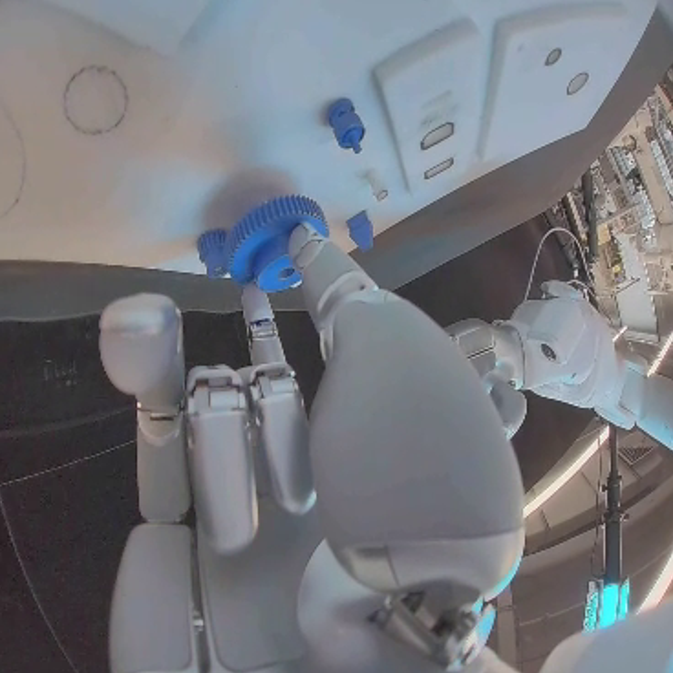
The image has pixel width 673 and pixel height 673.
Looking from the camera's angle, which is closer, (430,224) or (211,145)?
(211,145)

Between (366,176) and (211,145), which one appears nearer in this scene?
(211,145)

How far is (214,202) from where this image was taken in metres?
0.12

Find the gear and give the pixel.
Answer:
(275, 238)

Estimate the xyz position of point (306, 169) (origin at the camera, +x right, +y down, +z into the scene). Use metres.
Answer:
(-0.017, -0.077, 0.129)

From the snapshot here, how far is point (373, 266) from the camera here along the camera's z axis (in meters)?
0.37

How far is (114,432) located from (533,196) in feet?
3.18

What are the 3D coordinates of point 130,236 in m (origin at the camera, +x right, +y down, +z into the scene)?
(-0.113, -0.045, 0.103)

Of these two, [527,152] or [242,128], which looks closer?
[242,128]

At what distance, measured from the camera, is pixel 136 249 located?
0.373ft

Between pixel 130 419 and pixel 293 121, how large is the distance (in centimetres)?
67.2

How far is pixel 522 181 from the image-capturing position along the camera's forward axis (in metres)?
0.25

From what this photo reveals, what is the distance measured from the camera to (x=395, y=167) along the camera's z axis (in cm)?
15.7

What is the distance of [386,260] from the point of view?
0.38 metres

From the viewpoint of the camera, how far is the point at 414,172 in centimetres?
15.8

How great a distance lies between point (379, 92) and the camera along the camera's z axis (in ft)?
0.31

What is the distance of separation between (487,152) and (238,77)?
183 millimetres

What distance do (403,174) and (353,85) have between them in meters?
0.09
